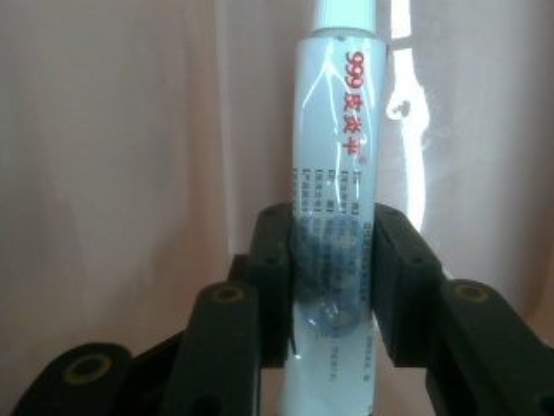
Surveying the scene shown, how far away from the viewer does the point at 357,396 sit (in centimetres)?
9.4

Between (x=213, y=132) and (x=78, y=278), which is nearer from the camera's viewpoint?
(x=213, y=132)

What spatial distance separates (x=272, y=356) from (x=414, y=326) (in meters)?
0.03

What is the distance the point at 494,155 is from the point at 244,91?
10.9 centimetres

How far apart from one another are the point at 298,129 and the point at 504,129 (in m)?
0.11

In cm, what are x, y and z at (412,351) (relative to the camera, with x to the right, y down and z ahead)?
(2.7, 2.9, 7.4)

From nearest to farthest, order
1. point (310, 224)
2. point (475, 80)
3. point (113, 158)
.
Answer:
point (310, 224) < point (475, 80) < point (113, 158)

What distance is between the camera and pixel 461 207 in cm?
16.3

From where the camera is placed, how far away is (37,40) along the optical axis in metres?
0.16

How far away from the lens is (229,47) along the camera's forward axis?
0.15 metres

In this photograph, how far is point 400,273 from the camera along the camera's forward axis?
7.2 cm

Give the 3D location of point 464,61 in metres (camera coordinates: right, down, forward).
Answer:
(0.075, -0.058, 0.145)

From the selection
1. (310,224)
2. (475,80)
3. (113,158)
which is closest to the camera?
(310,224)

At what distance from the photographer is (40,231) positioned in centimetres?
18.2

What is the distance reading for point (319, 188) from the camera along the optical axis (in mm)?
86

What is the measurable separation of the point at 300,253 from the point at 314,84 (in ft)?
0.13

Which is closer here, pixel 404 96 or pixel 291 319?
pixel 291 319

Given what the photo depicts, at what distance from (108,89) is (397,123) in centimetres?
12.2

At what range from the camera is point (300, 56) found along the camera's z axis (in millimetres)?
85

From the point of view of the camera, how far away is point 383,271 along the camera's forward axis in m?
0.08

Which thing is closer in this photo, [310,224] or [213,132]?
[310,224]

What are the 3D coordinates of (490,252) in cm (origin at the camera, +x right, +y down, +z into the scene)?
(10.0, 2.1, 16.9)

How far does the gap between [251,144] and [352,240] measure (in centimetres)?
8.8
